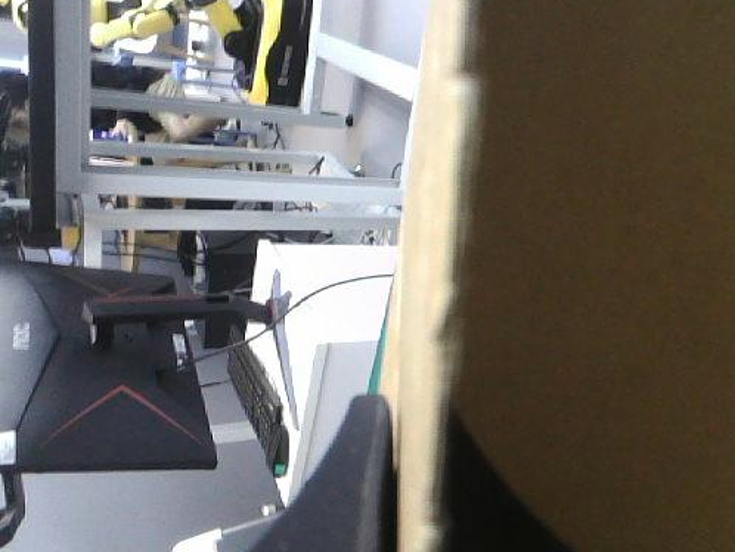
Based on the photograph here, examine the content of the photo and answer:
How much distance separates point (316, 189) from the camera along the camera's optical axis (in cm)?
206.8

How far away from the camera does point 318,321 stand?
154.9 centimetres

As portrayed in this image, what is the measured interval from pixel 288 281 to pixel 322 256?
18.8 cm

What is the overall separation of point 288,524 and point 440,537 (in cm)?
1.7

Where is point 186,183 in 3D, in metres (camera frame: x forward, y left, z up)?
(1.831, 0.448, 0.230)

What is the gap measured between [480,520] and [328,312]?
1.51 m

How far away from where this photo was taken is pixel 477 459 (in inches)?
3.68

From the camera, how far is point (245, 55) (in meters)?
3.20

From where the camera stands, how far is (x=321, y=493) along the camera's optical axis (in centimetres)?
8.7

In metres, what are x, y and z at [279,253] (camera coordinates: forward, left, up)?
(1.903, 0.228, 0.060)

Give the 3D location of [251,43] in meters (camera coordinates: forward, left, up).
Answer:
(3.203, 0.506, 1.021)

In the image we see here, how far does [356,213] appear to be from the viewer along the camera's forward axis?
233.3cm

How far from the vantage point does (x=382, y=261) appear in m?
1.89

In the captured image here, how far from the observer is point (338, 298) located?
1.66m

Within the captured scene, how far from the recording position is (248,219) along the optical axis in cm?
206.4
